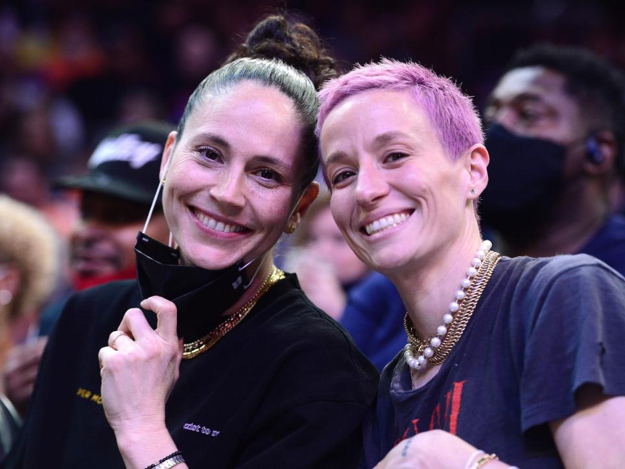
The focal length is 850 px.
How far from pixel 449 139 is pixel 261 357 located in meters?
0.67

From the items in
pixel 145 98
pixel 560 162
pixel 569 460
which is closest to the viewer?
pixel 569 460

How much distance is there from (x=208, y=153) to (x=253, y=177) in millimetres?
133

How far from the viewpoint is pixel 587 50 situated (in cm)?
400

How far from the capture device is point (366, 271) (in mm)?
4707

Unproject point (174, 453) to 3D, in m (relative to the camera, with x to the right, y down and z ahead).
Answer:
(-0.30, 0.47, 1.84)

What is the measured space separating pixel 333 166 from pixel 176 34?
6.36 meters

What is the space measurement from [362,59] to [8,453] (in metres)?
5.81

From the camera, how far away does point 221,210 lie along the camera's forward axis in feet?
6.83

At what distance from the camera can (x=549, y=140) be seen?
3358 mm

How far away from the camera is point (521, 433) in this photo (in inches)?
63.1

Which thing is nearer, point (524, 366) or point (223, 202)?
point (524, 366)

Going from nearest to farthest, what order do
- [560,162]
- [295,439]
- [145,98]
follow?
[295,439] < [560,162] < [145,98]

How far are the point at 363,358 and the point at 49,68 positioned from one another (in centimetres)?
656

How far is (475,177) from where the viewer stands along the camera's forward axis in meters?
1.92

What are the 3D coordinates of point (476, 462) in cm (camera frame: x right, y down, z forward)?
(30, 41, 153)

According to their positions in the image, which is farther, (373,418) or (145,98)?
(145,98)

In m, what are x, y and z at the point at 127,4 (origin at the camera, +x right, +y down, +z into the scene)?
(-1.80, -2.24, 8.29)

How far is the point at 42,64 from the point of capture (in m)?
7.96

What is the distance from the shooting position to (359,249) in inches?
75.8

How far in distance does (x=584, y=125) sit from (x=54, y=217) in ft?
13.6

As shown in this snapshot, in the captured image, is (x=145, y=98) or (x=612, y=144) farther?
(x=145, y=98)

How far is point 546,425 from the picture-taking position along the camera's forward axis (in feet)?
5.22
